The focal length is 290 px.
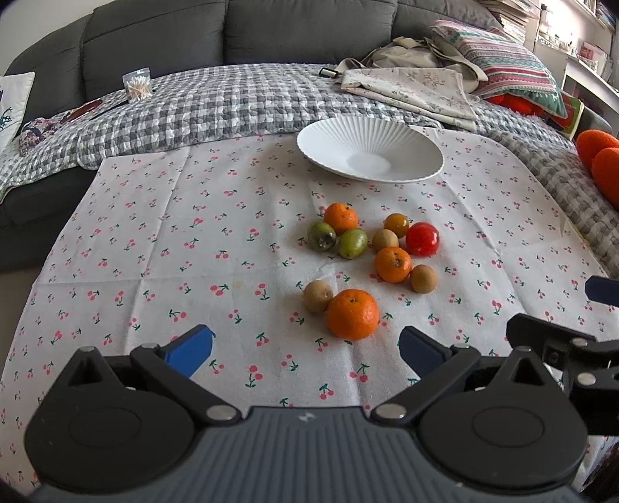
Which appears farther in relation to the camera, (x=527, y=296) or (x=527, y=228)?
(x=527, y=228)

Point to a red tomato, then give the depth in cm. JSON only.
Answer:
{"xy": [423, 238], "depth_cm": 27.8}

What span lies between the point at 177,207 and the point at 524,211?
0.503 m

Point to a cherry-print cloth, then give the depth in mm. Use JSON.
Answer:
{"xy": [194, 240], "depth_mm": 310}

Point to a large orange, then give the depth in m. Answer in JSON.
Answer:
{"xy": [351, 315], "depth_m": 0.211}

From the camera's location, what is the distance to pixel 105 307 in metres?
0.245

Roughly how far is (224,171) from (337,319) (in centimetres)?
29.1

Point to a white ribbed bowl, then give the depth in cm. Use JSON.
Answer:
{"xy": [329, 132], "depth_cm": 43.5}

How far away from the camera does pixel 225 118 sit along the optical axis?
1.504 ft

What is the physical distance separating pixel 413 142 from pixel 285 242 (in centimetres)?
28.3

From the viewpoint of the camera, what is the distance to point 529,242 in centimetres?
30.1

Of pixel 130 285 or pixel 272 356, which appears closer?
pixel 272 356

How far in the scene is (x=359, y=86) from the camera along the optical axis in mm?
504

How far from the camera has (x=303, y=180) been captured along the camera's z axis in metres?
0.375

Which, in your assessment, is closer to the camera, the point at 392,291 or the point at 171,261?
the point at 392,291

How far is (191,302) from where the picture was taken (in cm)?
25.5

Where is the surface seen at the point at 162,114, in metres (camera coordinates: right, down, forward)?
(-0.270, -0.274, 0.447)

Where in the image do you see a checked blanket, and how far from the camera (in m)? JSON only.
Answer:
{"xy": [233, 105], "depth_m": 0.465}

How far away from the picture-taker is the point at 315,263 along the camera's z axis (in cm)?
28.5

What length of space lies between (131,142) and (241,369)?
470mm

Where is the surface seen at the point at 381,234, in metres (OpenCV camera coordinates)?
(0.077, -0.026, 0.286)

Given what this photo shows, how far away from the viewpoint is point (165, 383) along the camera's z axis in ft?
0.226
